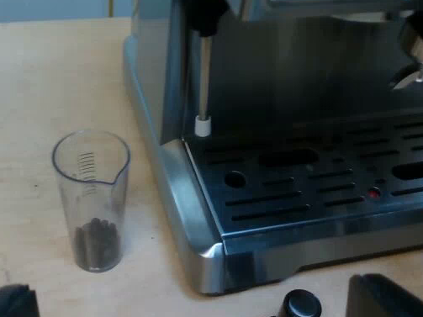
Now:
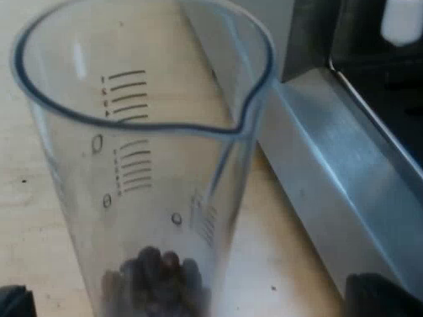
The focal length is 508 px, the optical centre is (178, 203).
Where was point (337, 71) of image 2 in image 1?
[184, 141]
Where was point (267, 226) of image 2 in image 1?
[155, 211]
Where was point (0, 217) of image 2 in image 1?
[25, 203]
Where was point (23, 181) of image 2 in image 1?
[35, 185]
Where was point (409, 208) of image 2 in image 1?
[196, 205]
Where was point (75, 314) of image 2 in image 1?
[62, 248]
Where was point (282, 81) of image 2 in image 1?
[160, 144]
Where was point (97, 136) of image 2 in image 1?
[76, 183]
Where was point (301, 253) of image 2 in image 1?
[168, 224]
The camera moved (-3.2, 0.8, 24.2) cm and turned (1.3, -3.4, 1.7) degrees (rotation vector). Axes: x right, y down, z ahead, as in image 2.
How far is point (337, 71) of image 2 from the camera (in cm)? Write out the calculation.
Match in image 1: (184, 141)
Lens distortion: small
With the camera's turn undone = (184, 141) rotated by (-1.3, 3.4, -1.7) degrees = (212, 152)
Disparity in x = 212 - 337 = -125 px
Pixels from centre = 212 - 178 = 34 px
Depth = (focal length * move right - pixels from centre * move ahead) / disparity = (508 * (-3.2) - 34 * 24.2) / (-125) = (-1625.6 - 822.8) / (-125) = -2448.4 / (-125) = 19.6 cm
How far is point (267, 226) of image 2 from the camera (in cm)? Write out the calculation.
Match in image 1: (155, 211)
Lens distortion: small
With the camera's turn undone = (155, 211) rotated by (-1.3, 3.4, -1.7) degrees = (186, 223)
Disparity in x = 186 - 267 = -81 px
Pixels from centre = 186 - 178 = 8 px
Depth = (focal length * move right - pixels from centre * move ahead) / disparity = (508 * (-3.2) - 8 * 24.2) / (-81) = (-1625.6 - 193.6) / (-81) = -1819.2 / (-81) = 22.5 cm
